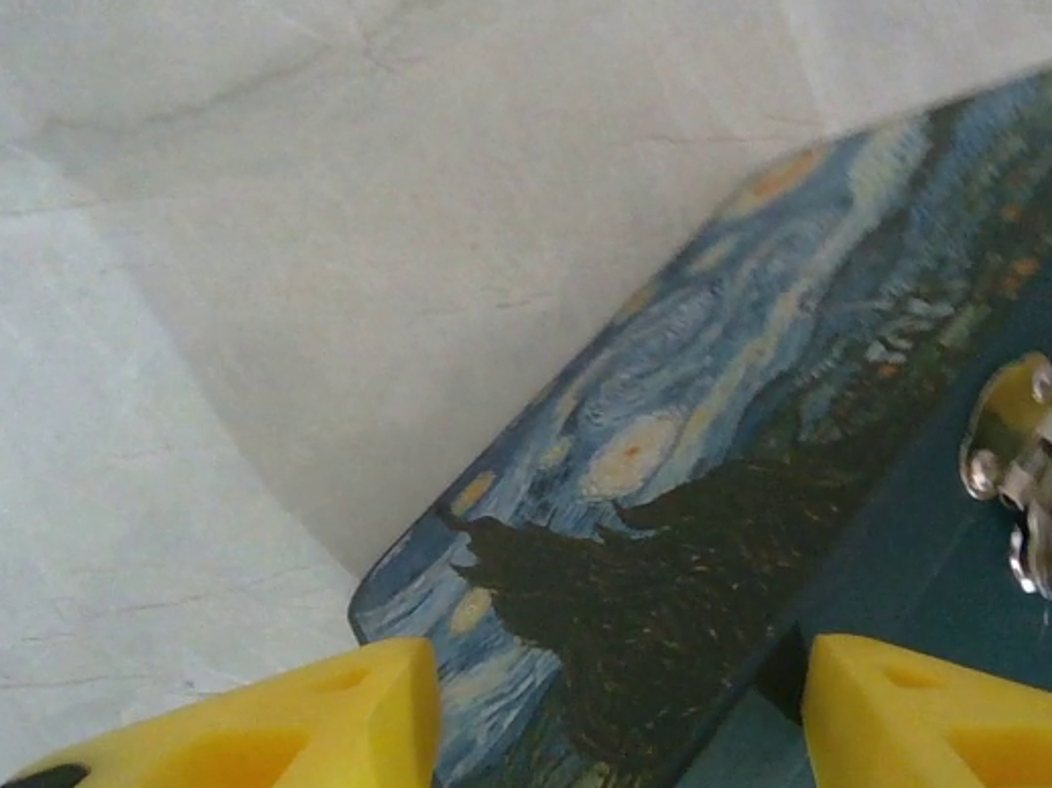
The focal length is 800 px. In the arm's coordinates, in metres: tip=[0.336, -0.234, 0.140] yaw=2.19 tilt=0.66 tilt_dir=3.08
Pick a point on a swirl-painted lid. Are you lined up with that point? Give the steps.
Swirl-painted lid: pixel (669, 478)
Spot straight below the gripper: (588, 657)
Gap right in the image ~ 0.022 m
Gap up in the image ~ 0.020 m
Image right, in the arm's axes = (cos(yaw), sin(yaw)) = (cos(2.19), sin(2.19)) = (-0.580, 0.814)
Image up, in the arm's axes = (-sin(yaw), cos(yaw)) = (-0.814, -0.580)
Move = gap right * image right + gap up * image up = 0.022 * (-0.580, 0.814) + 0.020 * (-0.814, -0.580) = (-0.029, 0.006) m
Target = tip + move = (0.336, -0.234) + (-0.029, 0.006) = (0.307, -0.228) m
Distance to move = sqrt((-0.029)**2 + 0.006**2) = 0.030 m
Lined up (within 0.02 m)? 0.030 >= 0.02, so no
